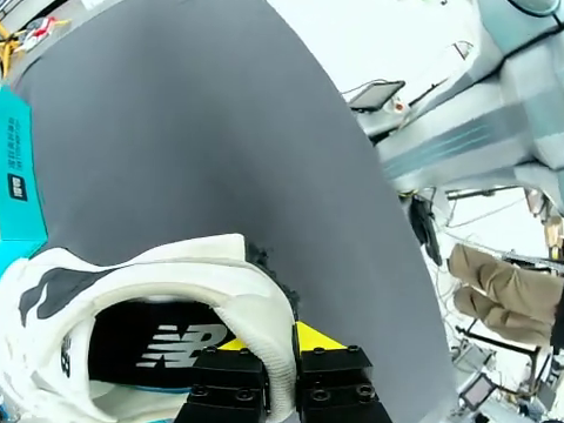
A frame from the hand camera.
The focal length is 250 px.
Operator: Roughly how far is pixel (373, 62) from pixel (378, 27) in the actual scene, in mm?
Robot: 413 millimetres
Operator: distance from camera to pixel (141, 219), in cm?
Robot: 37.1 centimetres
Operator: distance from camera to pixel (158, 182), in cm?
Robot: 38.3 centimetres
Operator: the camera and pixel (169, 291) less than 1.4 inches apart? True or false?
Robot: False
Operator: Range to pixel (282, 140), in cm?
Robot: 43.2 centimetres
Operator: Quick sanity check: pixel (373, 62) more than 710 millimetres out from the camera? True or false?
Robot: True
